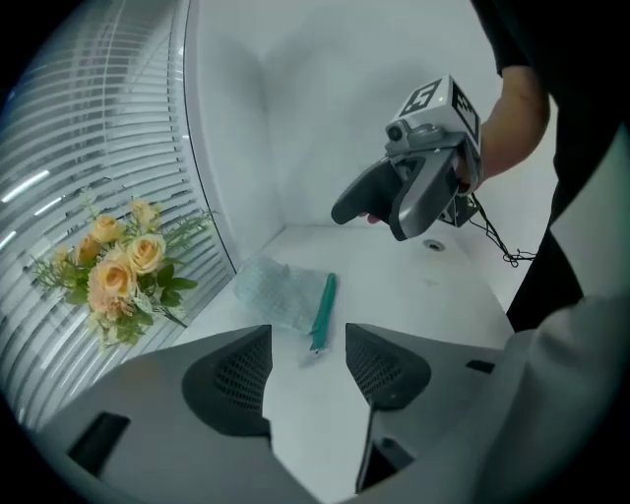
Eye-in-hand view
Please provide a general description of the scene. The view shows a white work surface on which a pale, soft-looking item with a teal strip along its edge is lying. Gripper jaws appear at the bottom of the view, and a person dressed in dark clothing holds another gripper bearing black-and-white markers on the right. Yellow and peach flowers are visible on the left.
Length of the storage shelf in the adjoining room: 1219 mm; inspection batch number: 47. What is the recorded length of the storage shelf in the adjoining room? 1219 mm
what depth is point column 333, row 336 at
In inches, please. No need to be exact. Leave out the unit. 8
what depth is point column 346, row 123 at
In inches, please. No need to be exact. Leave out the unit. 14
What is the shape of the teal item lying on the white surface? The teal item is long, narrow and nearly straight.
Of point column 447, row 248 and the zipper located at column 322, row 310, which is a longer way from the camera? point column 447, row 248
Determine whether point column 426, row 271 is positioned farther from the camera than point column 245, row 339. Yes.
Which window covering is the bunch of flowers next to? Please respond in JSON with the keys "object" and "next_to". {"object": "bunch of flowers", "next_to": "white blinds"}
